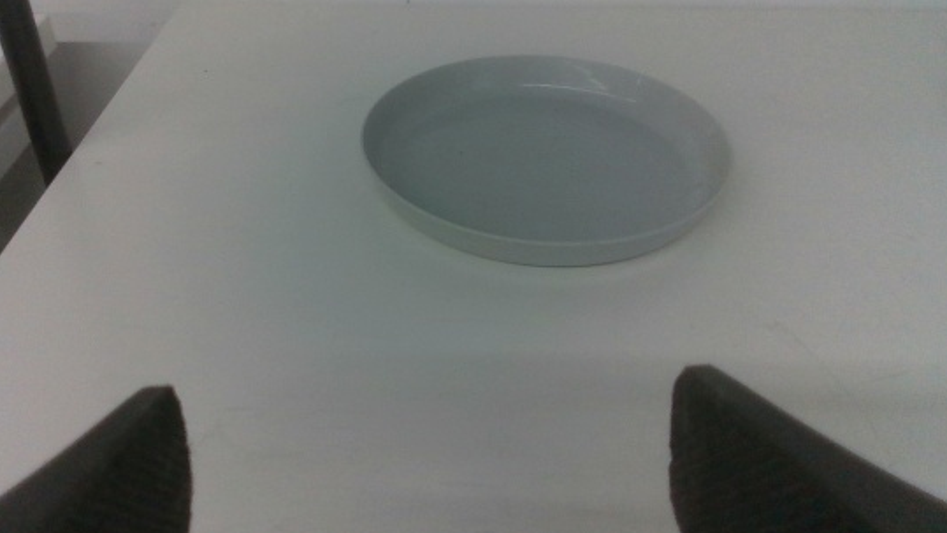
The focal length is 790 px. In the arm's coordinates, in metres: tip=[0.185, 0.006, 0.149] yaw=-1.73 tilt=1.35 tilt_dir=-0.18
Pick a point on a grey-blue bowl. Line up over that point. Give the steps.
Grey-blue bowl: at (547, 159)
Where the gripper would land: below the picture
Gap right in the picture ≈ 0.074 m
Gap up in the picture ≈ 0.285 m
Picture right, in the arm's axes = (cos(yaw), sin(yaw)) = (cos(-1.73), sin(-1.73)) = (-0.159, -0.987)
Picture up, in the arm's axes = (-sin(yaw), cos(yaw)) = (0.987, -0.159)
Move = gap right · picture right + gap up · picture up = 0.074 · (-0.159, -0.987) + 0.285 · (0.987, -0.159) = (0.270, -0.118) m
Goal = tip + move = (0.185, 0.006) + (0.270, -0.118) = (0.455, -0.112) m
Length of the move = √(0.270² + (-0.118)²) = 0.295 m
Lined up before moving (within 0.02 m)? 0.295 ≥ 0.02, so no
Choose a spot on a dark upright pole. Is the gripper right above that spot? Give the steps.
Dark upright pole: at (16, 55)
Where the gripper would land: below the picture
Gap right in the picture ≈ -0.199 m
Gap up in the picture ≈ 0.309 m
Picture right, in the arm's axes = (cos(yaw), sin(yaw)) = (cos(-1.73), sin(-1.73)) = (-0.159, -0.987)
Picture up, in the arm's axes = (-sin(yaw), cos(yaw)) = (0.987, -0.159)
Move = gap right · picture right + gap up · picture up = -0.199 · (-0.159, -0.987) + 0.309 · (0.987, -0.159) = (0.337, 0.147) m
Goal = tip + move = (0.185, 0.006) + (0.337, 0.147) = (0.522, 0.153) m
Length of the move = √(0.337² + 0.147²) = 0.368 m
Lined up (within 0.02 m)? 0.368 ≥ 0.02, so no
